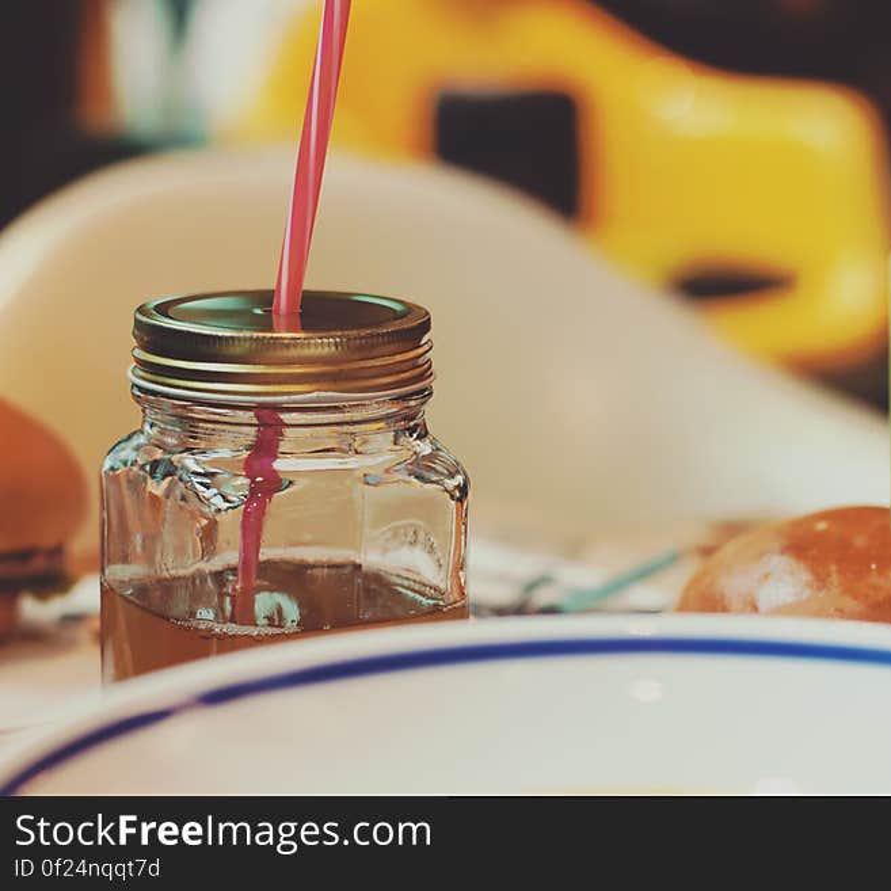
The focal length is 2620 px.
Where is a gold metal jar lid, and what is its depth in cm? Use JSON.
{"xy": [278, 347], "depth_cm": 60.4}
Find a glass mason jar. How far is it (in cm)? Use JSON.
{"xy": [275, 479], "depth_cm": 64.0}
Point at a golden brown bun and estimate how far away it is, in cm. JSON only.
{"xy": [883, 575], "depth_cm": 59.1}
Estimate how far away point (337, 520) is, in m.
0.644
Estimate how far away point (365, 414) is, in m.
0.633
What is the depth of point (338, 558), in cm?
64.4
